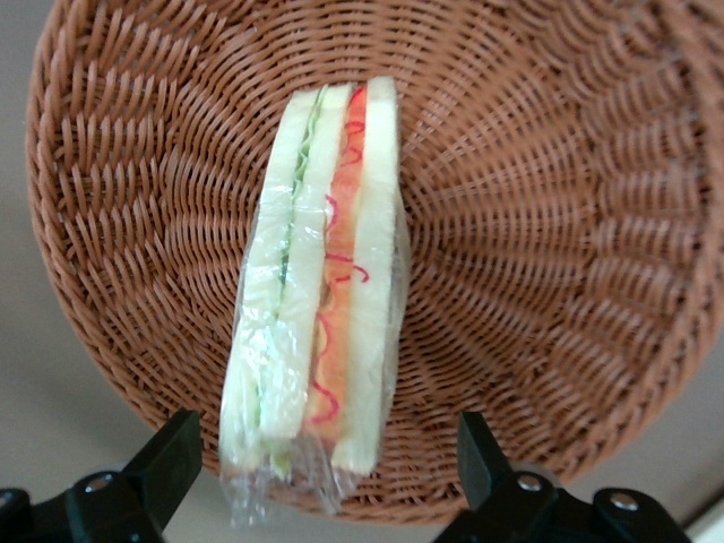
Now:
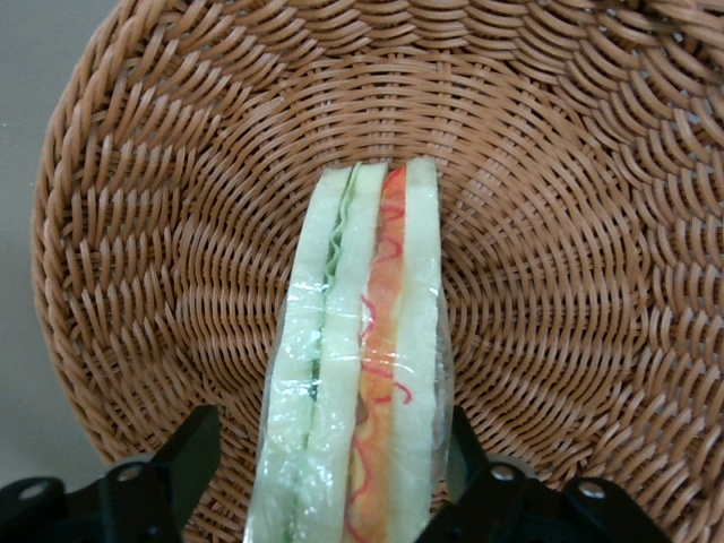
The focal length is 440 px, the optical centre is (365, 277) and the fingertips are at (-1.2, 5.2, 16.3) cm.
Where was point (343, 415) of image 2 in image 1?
[309, 291]
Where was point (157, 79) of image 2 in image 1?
[136, 6]
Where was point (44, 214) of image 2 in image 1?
[37, 136]
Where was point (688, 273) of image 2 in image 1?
[627, 182]
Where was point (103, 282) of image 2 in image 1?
[95, 207]
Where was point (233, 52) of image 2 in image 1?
out of view
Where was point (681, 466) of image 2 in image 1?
[619, 360]
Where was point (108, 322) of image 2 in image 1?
[101, 246]
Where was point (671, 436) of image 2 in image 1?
[611, 335]
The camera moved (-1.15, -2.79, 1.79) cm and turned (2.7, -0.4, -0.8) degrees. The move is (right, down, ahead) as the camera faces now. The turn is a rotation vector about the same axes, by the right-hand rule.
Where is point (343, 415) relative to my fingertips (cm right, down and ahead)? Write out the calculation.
In image 1: (309, 291)
Lens distortion: small
Without the rotation = (309, 291) rotated by (-2.7, 0.4, 0.8) degrees = (312, 311)
Parallax in y = 311 − 415 = -104 px
Pixels from centre = 311 − 277 = 34 px
Depth = (focal length × move down − pixels from centre × move ahead) / parallax = (440 × (-2.79) − 34 × 1.79) / (-104) = (-1227.6 − 60.86) / (-104) = -1288.46 / (-104) = 12.4 cm
Right of the camera = (x − centre x) × depth / focal length = (343 − 365) × 12.4 / 440 = -0.6 cm
Down from the camera = (y − centre y) × depth / focal length = (415 − 277) × 12.4 / 440 = 3.9 cm
Offset = (right, down, depth) − fingertips = (-0.6, 3.9, 12.4) − (-1.2, 5.2, 16.3) = (0.6, -1.3, -3.9) cm
Between the fingers? no
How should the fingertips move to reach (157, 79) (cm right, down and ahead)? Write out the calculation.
In image 1: (136, 6)
Lens distortion: small
Without the rotation = (136, 6) rotated by (-2.7, 0.4, 0.8) degrees = (150, 32)
Parallax in y = 32 − 79 = -47 px
Pixels from centre = 32 − 277 = -245 px
Depth = (focal length × move down − pixels from centre × move ahead) / parallax = (440 × (-2.79) − (-245) × 1.79) / (-47) = (-1227.6 − (-438.55)) / (-47) = -789.05 / (-47) = 16.8 cm
Right of the camera = (x − centre x) × depth / focal length = (157 − 365) × 16.8 / 440 = -7.9 cm
Down from the camera = (y − centre y) × depth / focal length = (79 − 277) × 16.8 / 440 = -7.6 cm
Offset = (right, down, depth) − fingertips = (-7.9, -7.6, 16.8) − (-1.2, 5.2, 16.3) = (-6.7, -12.8, 0.5) cm
Between the fingers? no
